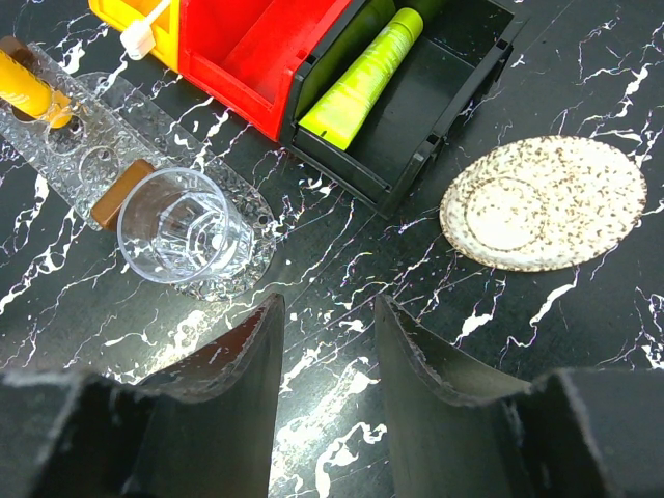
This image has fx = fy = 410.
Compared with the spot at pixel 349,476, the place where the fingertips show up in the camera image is higher.
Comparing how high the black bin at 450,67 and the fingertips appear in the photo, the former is higher.
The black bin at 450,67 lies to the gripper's right.
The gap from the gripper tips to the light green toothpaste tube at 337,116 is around 0.230 meters.
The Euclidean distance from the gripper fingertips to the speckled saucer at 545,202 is 0.276 meters.
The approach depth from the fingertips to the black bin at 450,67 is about 0.294 meters.
